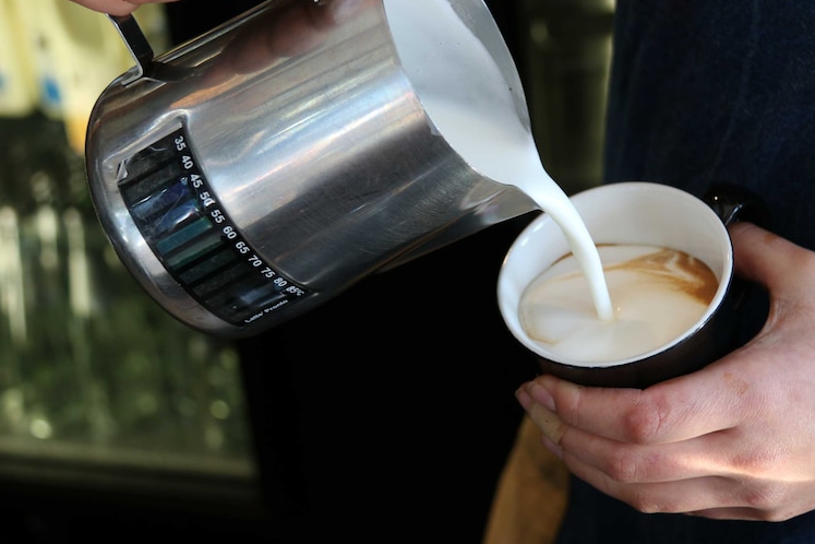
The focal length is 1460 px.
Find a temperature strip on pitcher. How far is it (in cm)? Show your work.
Position in the image: (199, 235)
Endpoints: (135, 154), (264, 316)
Span in pixels = sqrt((264 - 135)^2 + (316 - 154)^2) = 207 px
Actual span: about 6.4 cm
Distance = focal length * actual span / span in pixels = 1460 * 6.4 / 207 = 45.1 cm
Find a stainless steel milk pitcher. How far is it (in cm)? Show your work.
Position in the image: (288, 153)
Endpoints: (111, 241), (504, 45)
Span in pixels = sqrt((504 - 111)^2 + (241 - 45)^2) = 439 px
Actual span: about 13.6 cm
Distance = focal length * actual span / span in pixels = 1460 * 13.6 / 439 = 45.2 cm
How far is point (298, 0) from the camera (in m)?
0.458
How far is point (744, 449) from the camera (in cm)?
46.1
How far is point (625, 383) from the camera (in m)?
0.469
